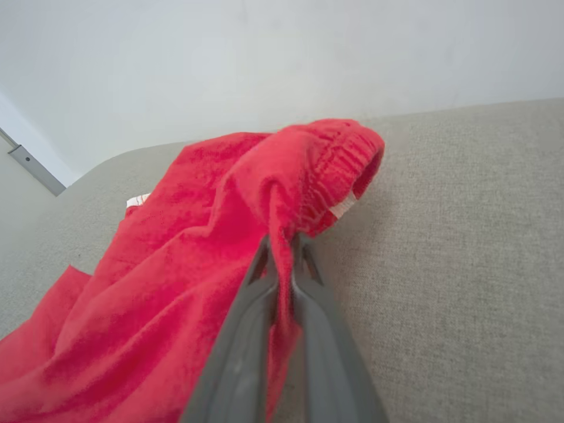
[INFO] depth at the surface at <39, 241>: 33 cm
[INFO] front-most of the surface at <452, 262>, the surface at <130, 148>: the surface at <452, 262>
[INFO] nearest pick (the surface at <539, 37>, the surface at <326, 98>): the surface at <539, 37>
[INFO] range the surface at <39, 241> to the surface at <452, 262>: 41 cm
